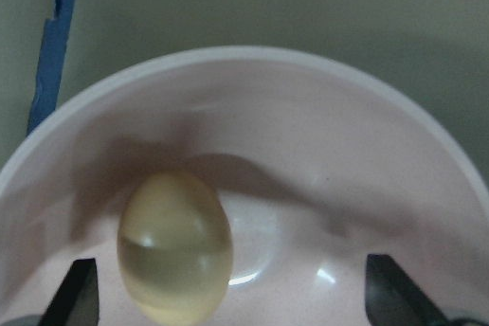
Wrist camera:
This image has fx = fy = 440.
The pink bowl at (314,129) lies, in relation to the brown egg, on the right side of it in the image.
The brown egg is the target; the vertical direction the pink bowl at (314,129) needs to travel in the image is down.
